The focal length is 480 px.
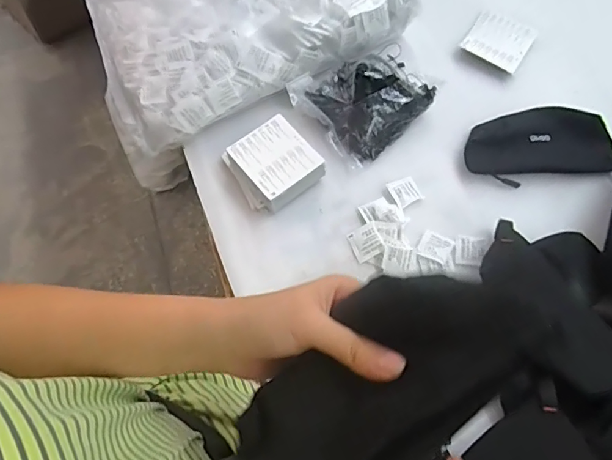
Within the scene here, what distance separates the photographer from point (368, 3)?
2.207 feet

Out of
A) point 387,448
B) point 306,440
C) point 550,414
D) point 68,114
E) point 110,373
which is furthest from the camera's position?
point 68,114

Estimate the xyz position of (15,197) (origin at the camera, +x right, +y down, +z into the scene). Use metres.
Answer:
(-0.990, -0.109, 1.623)

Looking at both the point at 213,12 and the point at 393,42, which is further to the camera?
the point at 393,42

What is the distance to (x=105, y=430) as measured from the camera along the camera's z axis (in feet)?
0.825

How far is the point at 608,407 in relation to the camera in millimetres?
467

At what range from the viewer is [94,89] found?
1701 millimetres

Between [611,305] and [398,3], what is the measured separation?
48.8 cm

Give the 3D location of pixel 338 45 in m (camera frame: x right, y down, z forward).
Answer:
(0.047, -0.266, 0.689)

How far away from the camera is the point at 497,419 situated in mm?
505

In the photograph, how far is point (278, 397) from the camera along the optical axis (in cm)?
27.5

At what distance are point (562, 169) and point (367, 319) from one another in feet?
1.637

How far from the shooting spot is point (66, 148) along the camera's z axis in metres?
1.681

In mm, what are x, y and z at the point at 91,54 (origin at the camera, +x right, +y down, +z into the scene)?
(-785, -640, 1742)

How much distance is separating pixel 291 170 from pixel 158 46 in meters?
0.261

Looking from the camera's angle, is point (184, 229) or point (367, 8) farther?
point (184, 229)

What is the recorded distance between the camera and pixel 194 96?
64.8 cm

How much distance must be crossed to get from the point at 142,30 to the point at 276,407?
59.7 cm

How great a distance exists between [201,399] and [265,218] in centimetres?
29.0

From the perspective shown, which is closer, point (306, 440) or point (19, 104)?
point (306, 440)

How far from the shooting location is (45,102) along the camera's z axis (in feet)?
5.721

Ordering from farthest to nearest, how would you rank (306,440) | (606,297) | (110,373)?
(606,297) > (110,373) > (306,440)

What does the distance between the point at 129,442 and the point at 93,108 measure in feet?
5.429
